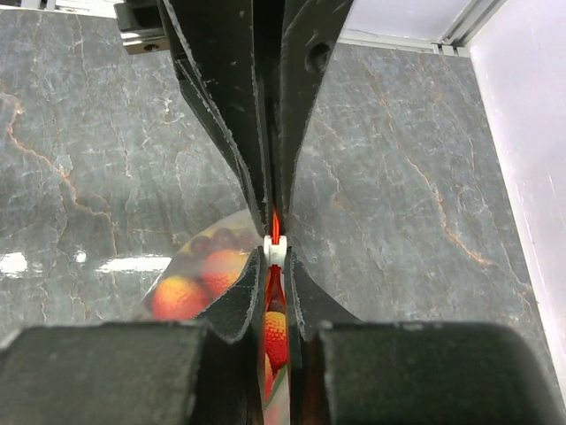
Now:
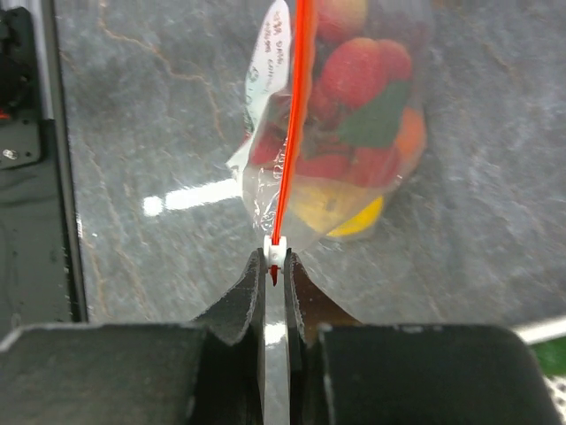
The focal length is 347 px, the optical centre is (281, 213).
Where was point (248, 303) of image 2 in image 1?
on the gripper
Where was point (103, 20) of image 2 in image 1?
[12, 127]
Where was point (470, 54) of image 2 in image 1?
[357, 253]
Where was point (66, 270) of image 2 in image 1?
out of view
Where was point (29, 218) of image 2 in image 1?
out of view
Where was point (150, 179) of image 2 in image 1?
[12, 318]
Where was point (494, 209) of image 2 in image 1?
hidden
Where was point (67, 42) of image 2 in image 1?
out of view
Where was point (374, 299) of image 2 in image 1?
out of view
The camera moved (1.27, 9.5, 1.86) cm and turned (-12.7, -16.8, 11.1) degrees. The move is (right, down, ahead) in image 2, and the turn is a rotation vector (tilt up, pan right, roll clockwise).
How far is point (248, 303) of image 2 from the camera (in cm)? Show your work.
In image 1: it moves with the camera, so can't triangulate
Estimated depth ≈ 9.1 cm
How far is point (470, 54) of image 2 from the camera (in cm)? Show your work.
In image 1: (357, 253)
Lens distortion: small
With the camera's turn undone = (357, 253) rotated by (12.7, 16.8, -11.1) degrees = (474, 148)
Parallax in y = 148 - 54 = 94 px
Pixels from centre = 148 - 213 = -65 px
Depth = (focal length * move down - pixels from centre * move ahead) / parallax = (347 * 9.5 - (-65) * 1.86) / 94 = (3296.5 - (-120.9)) / 94 = 3417.4 / 94 = 36.4 cm
